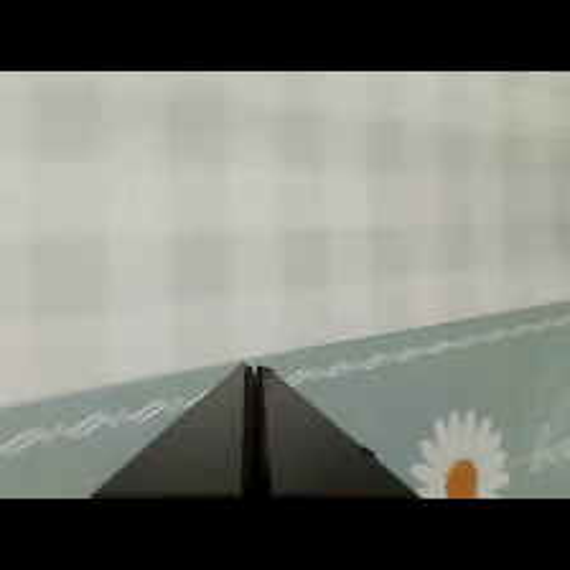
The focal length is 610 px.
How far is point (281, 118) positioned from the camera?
395mm

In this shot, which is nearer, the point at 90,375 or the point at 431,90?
the point at 90,375

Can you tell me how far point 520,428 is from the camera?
1.742 feet

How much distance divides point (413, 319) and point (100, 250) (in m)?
0.244

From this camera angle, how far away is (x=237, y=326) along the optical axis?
379mm

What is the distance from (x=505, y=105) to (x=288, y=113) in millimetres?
235

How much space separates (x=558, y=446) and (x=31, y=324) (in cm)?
47.6

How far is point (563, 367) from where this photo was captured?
56.8 centimetres

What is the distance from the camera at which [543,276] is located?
0.554 meters

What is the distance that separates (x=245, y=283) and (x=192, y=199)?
6.2cm

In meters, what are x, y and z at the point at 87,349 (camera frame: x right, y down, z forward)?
(-0.095, 0.029, 0.327)

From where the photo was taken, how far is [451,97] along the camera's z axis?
488 millimetres

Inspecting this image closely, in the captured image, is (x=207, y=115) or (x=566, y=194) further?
(x=566, y=194)

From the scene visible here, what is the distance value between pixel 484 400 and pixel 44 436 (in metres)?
0.352

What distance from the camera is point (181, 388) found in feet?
1.173

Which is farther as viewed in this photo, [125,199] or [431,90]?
[431,90]

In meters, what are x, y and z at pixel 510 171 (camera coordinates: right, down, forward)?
(0.213, -0.107, 0.531)

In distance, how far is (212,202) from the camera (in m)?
0.369

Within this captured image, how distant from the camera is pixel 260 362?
388 millimetres

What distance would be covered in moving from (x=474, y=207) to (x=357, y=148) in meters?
0.133

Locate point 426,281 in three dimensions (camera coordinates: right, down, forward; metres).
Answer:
(0.124, -0.011, 0.471)
